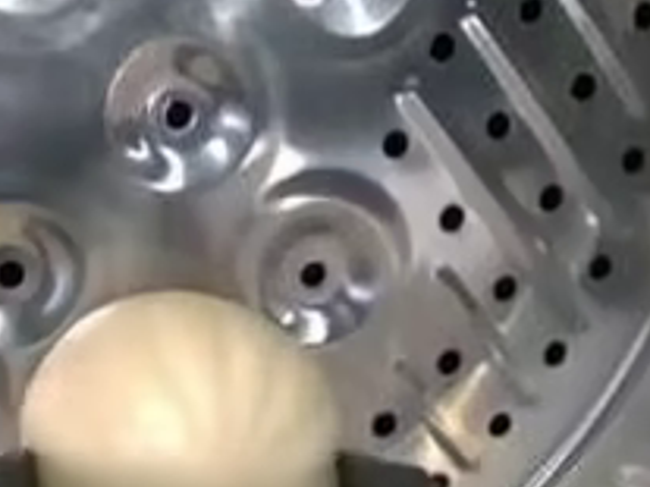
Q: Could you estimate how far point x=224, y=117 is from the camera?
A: 22.8 cm
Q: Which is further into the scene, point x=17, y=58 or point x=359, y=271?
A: Point x=359, y=271
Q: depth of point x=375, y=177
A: 24.5 cm
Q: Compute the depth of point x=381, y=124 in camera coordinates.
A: 24.3 cm
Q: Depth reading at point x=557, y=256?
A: 27.0 cm
